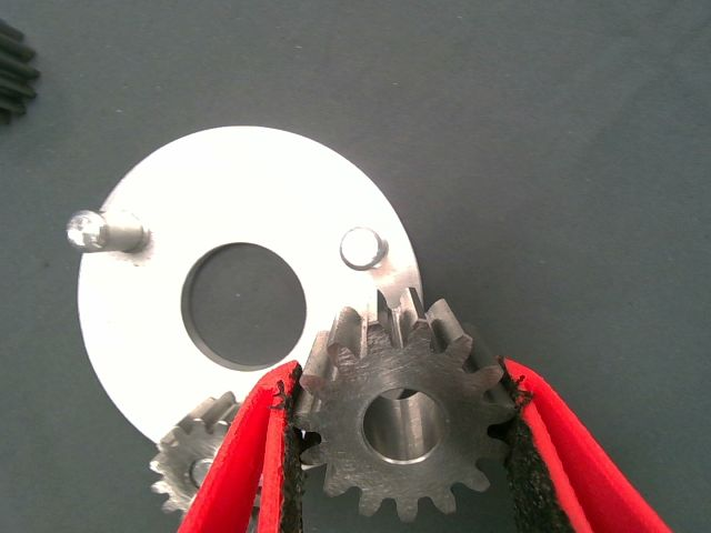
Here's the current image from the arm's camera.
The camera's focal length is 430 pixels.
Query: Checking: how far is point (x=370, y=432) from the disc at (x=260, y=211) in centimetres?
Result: approximately 9.9 centimetres
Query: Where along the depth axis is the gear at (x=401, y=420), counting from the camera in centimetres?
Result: approximately 9.1 centimetres
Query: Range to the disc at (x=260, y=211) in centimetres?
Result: approximately 15.7 centimetres
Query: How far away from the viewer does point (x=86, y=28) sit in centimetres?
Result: approximately 16.3 centimetres
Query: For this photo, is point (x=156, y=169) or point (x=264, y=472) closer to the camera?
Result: point (x=264, y=472)
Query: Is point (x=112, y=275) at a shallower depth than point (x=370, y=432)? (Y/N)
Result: N
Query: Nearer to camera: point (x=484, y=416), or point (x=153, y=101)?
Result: point (x=484, y=416)
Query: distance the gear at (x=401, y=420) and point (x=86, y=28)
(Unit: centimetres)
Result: approximately 18.5 centimetres
